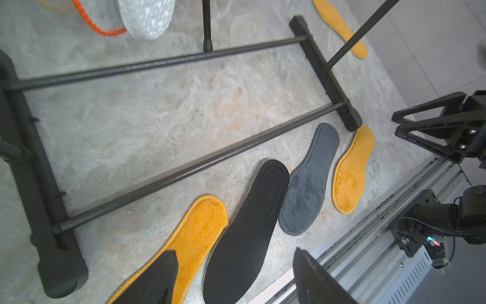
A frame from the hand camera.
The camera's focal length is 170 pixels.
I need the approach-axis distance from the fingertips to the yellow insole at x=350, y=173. 0.263 meters
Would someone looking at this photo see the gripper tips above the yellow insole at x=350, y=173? no
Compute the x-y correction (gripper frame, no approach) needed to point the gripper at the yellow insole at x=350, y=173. 0.256 meters to the right; 0.110 meters down
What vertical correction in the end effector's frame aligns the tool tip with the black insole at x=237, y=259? 0.152 meters down
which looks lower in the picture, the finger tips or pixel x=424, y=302 pixel x=424, y=302
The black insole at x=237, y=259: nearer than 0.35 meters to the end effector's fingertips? yes
